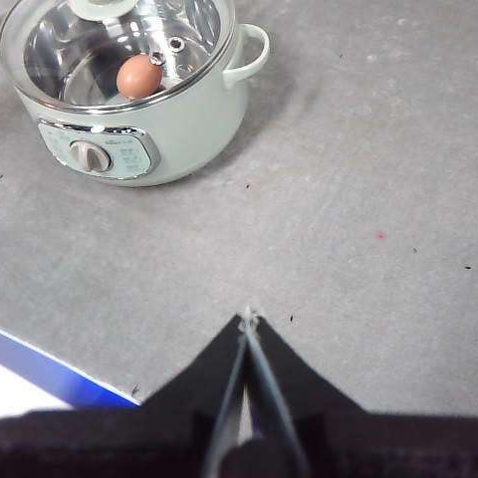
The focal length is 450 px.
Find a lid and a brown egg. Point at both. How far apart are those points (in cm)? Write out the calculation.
Lid: pixel (63, 59), depth ≈ 49.6 cm
Brown egg: pixel (138, 79), depth ≈ 48.5 cm
Offset across the image ≈ 9.0 cm
Depth offset = 49.6 − 48.5 = 1.1 cm
Straight-line distance = √(offset across the image² + depth offset²) = √(9.0² + 1.1²) = 9.1 cm
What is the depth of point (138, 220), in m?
0.500
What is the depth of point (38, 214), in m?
0.510
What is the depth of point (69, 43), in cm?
49.5
